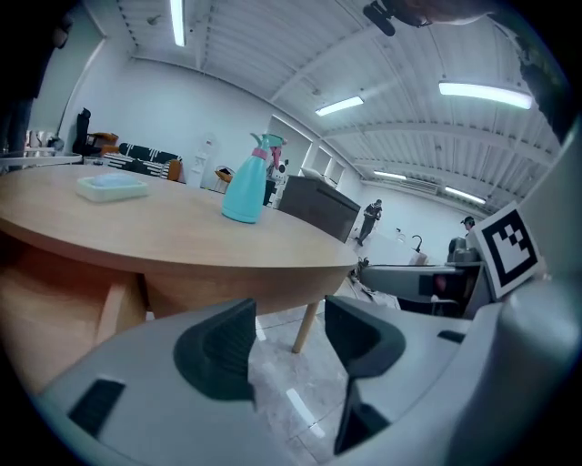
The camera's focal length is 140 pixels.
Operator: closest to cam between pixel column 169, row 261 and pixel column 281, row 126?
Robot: Pixel column 169, row 261
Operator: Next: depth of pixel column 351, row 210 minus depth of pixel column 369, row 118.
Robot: -83.2cm
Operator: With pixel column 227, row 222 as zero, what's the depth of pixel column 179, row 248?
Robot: -11.9cm
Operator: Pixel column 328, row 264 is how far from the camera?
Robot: 21.4cm
